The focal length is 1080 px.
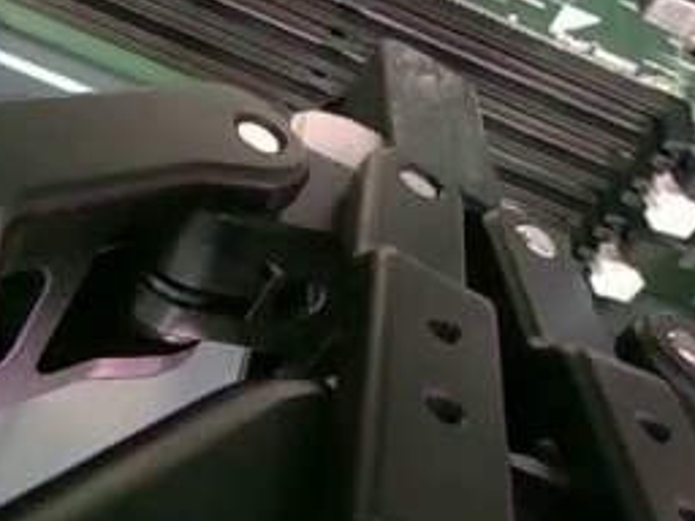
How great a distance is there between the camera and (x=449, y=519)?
75mm

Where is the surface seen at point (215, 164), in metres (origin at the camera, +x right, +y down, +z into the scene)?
(-0.013, -0.010, 0.107)

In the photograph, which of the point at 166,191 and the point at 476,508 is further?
the point at 166,191

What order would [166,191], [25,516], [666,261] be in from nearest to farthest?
1. [25,516]
2. [166,191]
3. [666,261]

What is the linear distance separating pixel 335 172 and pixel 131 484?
58mm

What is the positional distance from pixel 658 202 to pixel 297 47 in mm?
75

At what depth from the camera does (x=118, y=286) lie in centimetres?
11.2

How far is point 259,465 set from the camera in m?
0.082

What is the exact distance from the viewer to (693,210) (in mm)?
202

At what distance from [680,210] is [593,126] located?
2.3 cm

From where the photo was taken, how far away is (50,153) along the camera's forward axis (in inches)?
3.77

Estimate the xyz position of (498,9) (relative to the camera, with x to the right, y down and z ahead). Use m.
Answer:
(0.028, -0.047, 0.199)

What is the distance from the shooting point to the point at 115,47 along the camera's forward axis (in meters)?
0.216

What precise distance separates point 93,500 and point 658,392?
0.057 m

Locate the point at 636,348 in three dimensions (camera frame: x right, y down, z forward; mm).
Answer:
(33, 10, 123)

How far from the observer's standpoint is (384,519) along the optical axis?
0.072 metres

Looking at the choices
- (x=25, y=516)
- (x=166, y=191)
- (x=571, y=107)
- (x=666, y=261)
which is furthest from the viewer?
(x=666, y=261)

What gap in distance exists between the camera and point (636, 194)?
0.208 m

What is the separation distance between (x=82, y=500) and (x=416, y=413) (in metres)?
0.026

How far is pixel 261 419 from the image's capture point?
0.087 m

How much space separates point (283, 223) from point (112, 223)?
0.066 ft

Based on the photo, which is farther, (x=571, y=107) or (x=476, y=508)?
(x=571, y=107)

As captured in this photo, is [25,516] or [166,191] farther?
[166,191]
